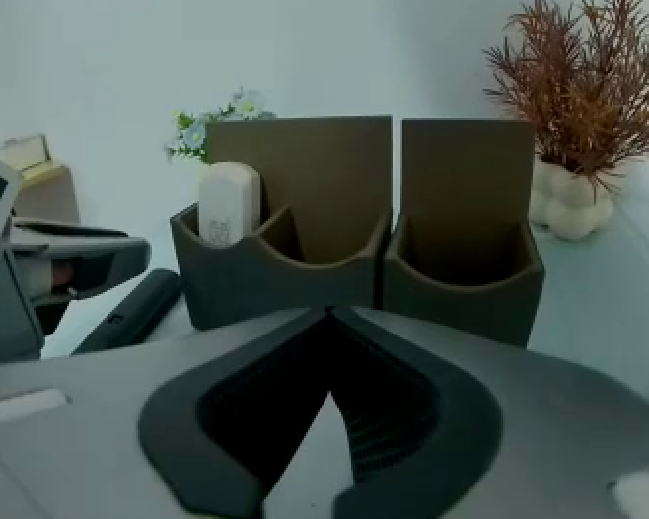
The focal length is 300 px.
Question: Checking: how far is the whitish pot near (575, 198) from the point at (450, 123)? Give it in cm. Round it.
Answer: Around 22 centimeters, point to point.

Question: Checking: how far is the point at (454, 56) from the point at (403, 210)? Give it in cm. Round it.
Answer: Around 27 centimeters, point to point.

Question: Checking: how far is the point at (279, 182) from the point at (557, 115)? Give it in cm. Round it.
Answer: Around 27 centimeters, point to point.

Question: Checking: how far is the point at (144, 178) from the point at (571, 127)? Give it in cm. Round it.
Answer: Around 88 centimeters, point to point.

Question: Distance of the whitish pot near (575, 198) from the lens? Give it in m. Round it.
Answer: Depth: 0.26 meters.

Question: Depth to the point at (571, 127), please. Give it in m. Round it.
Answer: About 0.21 meters from the camera.

